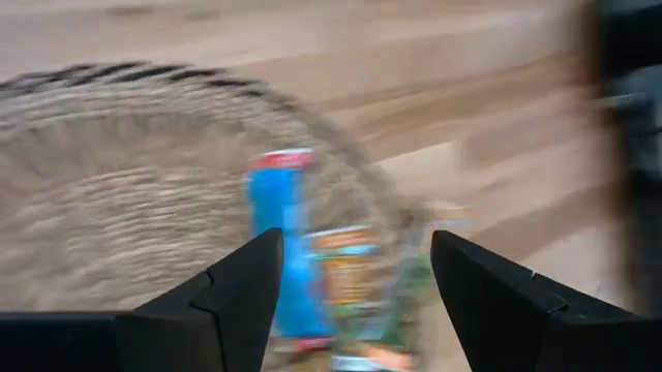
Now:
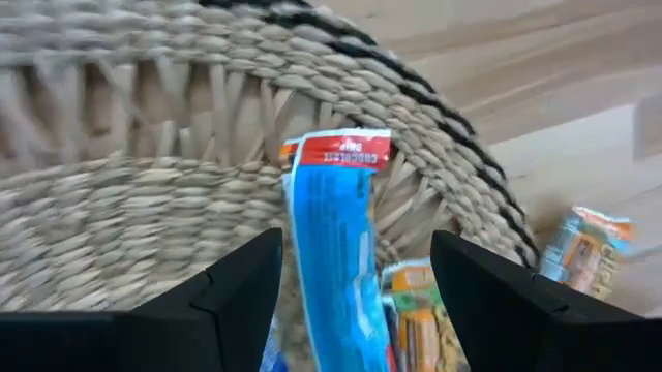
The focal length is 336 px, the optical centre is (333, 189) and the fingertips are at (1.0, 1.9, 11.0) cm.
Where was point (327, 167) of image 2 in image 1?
[279, 171]
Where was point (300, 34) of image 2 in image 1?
[258, 100]
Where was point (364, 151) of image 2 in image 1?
[294, 161]
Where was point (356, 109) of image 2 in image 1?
[291, 140]
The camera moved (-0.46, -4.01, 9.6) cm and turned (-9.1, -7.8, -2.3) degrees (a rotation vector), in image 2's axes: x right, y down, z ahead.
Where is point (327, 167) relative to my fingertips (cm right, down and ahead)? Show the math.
In image 1: (279, 171)
Lens distortion: small
With the camera's turn undone = (279, 171) rotated by (9.1, 7.8, 2.3) degrees = (326, 116)
Shift in y = 116 - 167 = -51 px
Pixels from centre = 116 - 189 = -73 px
Depth = (focal length · move down - pixels from centre · move ahead) / shift = (336 · (-4.01) - (-73) · 9.6) / (-51) = (-1347.36 - (-700.8)) / (-51) = -646.56 / (-51) = 12.7 cm
Right of the camera = (x - centre x) · depth / focal length = (327 - 333) · 12.7 / 336 = -0.2 cm
Down from the camera = (y - centre y) · depth / focal length = (167 - 189) · 12.7 / 336 = -0.8 cm
Offset = (right, down, depth) - fingertips = (-0.2, -0.8, 12.7) - (1.0, 1.9, 11.0) = (-1.2, -2.7, 1.7) cm
Would closing now pinch that exact spot? no
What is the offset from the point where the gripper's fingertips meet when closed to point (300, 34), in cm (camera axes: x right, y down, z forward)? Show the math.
In image 1: (258, 100)
Lens distortion: small
With the camera's turn undone = (258, 100) rotated by (9.1, 7.8, 2.3) degrees = (307, 40)
Shift in x = 307 - 300 = 7 px, too small to triangulate
Depth by eye ≈ 12.6 cm
Right of the camera = (x - centre x) · depth / focal length = (300 - 333) · 12.6 / 336 = -1.2 cm
Down from the camera = (y - centre y) · depth / focal length = (34 - 189) · 12.6 / 336 = -5.8 cm
Offset = (right, down, depth) - fingertips = (-1.2, -5.8, 12.6) - (1.0, 1.9, 11.0) = (-2.2, -7.7, 1.6) cm
Would closing now pinch that exact spot? no
